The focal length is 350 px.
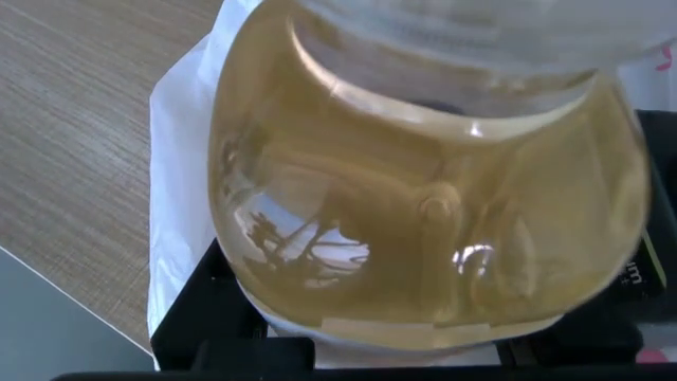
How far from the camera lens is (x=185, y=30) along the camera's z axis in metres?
0.258

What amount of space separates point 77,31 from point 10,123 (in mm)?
88

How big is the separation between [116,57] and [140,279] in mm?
168

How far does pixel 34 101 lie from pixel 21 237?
10.0cm

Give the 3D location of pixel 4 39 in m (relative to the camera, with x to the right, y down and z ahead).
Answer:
(-0.244, -0.109, 0.250)

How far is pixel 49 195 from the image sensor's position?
0.191 m

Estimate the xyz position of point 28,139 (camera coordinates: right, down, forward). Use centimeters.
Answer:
(-19.1, -3.0, 20.9)

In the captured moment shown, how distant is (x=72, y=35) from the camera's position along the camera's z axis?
253mm

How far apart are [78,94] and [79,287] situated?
0.440 ft

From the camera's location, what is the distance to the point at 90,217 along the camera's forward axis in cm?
18.5

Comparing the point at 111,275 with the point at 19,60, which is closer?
the point at 111,275

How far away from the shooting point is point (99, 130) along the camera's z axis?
0.213m

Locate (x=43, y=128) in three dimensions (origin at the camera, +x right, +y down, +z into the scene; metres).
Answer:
(-0.185, -0.038, 0.213)

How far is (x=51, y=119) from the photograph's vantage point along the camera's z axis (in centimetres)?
21.7

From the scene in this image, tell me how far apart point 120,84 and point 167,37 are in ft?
0.169

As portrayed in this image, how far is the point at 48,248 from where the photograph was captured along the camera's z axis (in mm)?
177

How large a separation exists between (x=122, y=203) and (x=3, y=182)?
0.072m

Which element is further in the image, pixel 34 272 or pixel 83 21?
pixel 83 21

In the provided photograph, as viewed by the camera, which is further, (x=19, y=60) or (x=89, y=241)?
(x=19, y=60)

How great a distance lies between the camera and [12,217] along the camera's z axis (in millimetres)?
185

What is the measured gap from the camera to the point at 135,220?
7.30 inches
